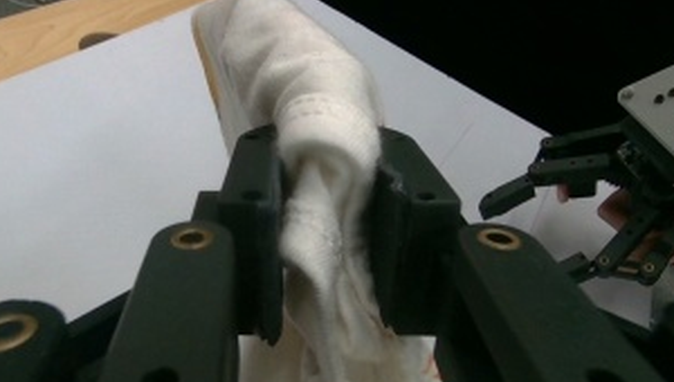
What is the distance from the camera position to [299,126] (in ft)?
0.326

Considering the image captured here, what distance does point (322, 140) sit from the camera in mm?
97

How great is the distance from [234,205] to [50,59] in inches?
16.66

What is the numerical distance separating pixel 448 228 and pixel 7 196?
0.300 metres

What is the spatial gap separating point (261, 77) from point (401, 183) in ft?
0.152

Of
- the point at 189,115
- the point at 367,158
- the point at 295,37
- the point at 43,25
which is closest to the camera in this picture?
the point at 367,158

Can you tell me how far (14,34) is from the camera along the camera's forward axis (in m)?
0.417

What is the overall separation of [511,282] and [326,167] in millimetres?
42

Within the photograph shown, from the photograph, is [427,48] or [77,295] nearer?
[77,295]

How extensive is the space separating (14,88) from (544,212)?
0.446m

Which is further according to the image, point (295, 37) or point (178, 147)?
point (178, 147)

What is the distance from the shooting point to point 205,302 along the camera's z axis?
0.204ft

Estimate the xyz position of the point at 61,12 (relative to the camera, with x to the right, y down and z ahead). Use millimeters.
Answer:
(-271, -177, 461)

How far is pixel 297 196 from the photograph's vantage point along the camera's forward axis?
0.320 ft

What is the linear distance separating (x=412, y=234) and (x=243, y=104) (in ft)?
0.205

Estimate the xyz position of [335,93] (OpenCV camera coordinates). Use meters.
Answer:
(-0.001, -0.021, 0.107)

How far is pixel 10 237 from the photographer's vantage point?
10.54 inches

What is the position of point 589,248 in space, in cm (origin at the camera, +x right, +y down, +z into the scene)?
(21.2, 4.9, 43.4)

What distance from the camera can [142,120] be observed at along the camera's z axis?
0.368 metres

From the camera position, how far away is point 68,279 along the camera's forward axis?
0.862 ft

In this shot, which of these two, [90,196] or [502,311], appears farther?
[90,196]

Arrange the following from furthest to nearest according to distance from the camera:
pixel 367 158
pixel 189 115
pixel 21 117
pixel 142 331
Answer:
pixel 189 115, pixel 21 117, pixel 367 158, pixel 142 331

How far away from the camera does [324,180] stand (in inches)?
3.90
